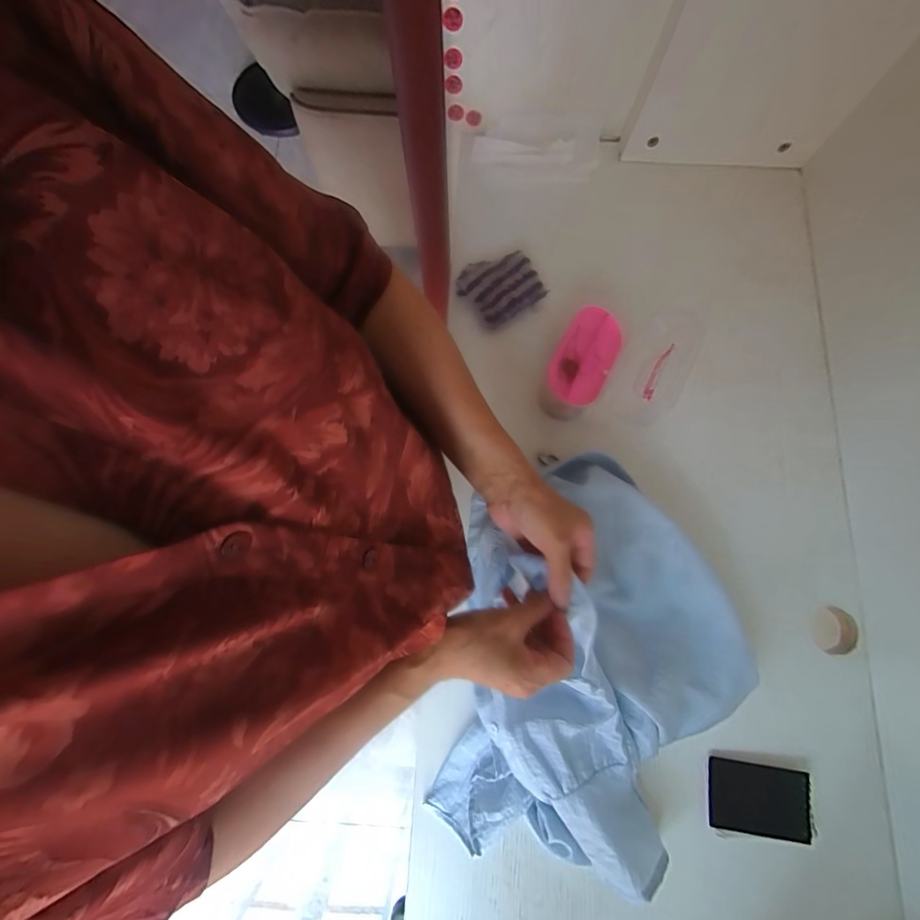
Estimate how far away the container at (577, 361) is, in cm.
52.9
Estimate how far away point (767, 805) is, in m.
0.454
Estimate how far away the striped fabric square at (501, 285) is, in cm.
56.9
